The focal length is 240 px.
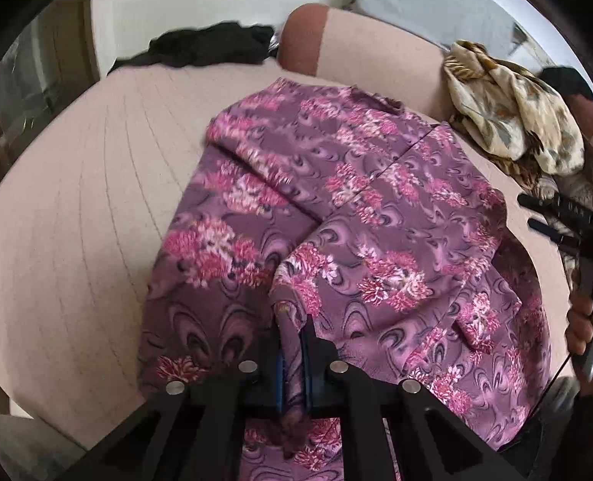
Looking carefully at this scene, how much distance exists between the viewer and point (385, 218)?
0.630ft

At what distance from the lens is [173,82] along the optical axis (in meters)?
0.34

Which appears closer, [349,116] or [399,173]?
[399,173]

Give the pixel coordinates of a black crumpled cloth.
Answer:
(203, 47)

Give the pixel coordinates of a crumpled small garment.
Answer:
(352,232)

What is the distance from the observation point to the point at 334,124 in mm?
268

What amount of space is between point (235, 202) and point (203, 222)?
32mm

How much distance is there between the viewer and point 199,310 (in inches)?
5.00

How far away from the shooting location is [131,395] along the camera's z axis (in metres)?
0.09

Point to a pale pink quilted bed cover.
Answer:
(84, 224)

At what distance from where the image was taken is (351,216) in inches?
7.25

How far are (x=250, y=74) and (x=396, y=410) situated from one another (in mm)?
534

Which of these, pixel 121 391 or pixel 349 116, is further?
pixel 349 116

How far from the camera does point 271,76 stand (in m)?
0.40

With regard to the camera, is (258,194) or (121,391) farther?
(258,194)

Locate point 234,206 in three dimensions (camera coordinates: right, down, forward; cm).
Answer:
(-4.7, -2.6, 17.7)

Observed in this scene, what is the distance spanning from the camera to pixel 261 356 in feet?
0.28

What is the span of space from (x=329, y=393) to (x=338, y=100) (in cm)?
36.5

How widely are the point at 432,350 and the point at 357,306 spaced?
0.07 meters

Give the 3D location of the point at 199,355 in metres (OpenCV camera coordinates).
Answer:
(-0.055, 0.064, 0.113)
